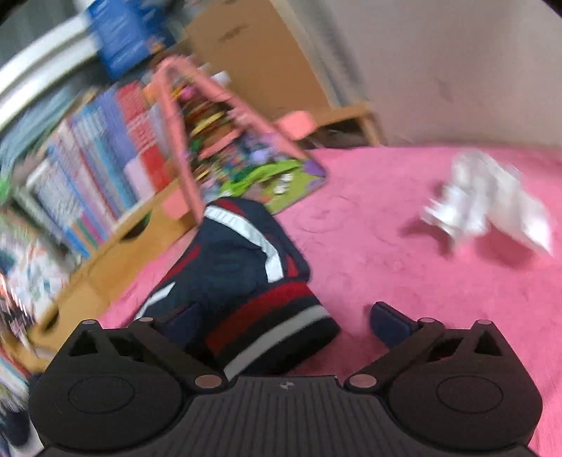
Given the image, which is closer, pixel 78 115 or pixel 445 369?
pixel 445 369

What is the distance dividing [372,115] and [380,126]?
2.0 cm

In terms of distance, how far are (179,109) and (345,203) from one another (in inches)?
7.86

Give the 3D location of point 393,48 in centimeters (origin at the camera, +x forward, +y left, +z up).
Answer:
(22.6, -12.3, 22.7)

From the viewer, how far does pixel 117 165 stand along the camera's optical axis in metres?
0.370

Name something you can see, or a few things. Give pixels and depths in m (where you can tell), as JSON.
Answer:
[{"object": "ribbed red-and-white striped cuff", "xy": [278, 327]}, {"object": "plush pink cover", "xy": [404, 274], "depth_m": 0.153}]

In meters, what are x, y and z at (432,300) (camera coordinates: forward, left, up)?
(0.129, -0.081, -0.032)

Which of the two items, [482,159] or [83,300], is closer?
[482,159]

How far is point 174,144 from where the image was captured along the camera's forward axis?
24.9cm

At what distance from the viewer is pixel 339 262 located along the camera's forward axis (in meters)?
0.192

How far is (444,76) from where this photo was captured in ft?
0.698

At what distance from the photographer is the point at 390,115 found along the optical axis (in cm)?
29.3

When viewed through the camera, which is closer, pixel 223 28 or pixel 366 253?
pixel 366 253

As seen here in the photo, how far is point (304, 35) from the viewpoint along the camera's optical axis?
26.4 centimetres

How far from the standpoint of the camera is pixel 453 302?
0.394 ft

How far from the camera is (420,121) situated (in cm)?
27.3

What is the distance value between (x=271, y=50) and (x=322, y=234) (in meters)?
0.269

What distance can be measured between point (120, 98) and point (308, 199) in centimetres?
38.0
